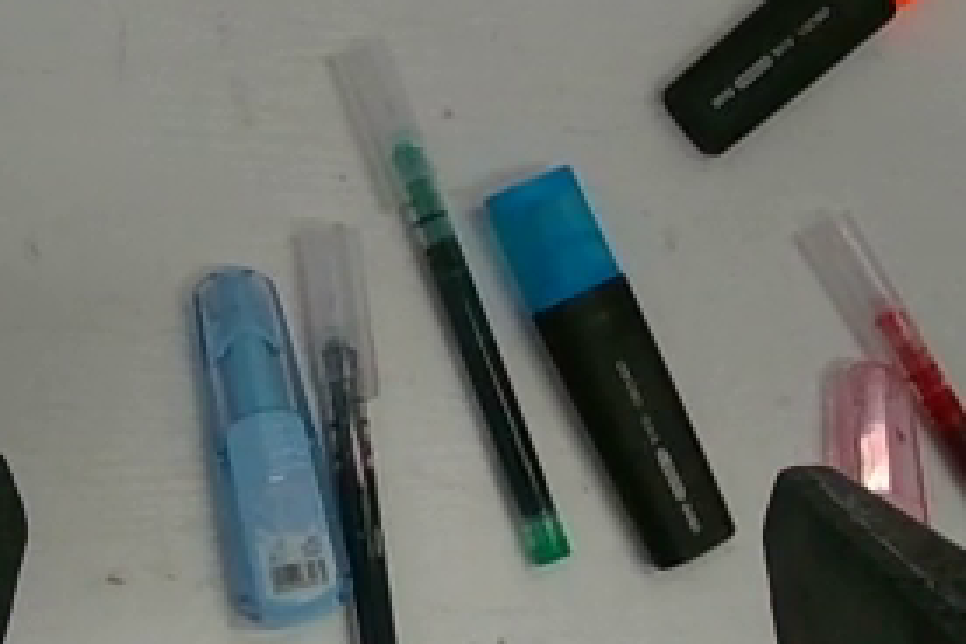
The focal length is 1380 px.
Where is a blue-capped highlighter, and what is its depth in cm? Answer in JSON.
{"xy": [271, 498], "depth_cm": 31.9}
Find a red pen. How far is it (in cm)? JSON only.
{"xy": [838, 253], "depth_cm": 38.6}
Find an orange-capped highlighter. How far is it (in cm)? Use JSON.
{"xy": [838, 1], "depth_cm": 38.5}
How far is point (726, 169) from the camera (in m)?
0.383
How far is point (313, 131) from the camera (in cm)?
35.3
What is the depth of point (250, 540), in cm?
31.7
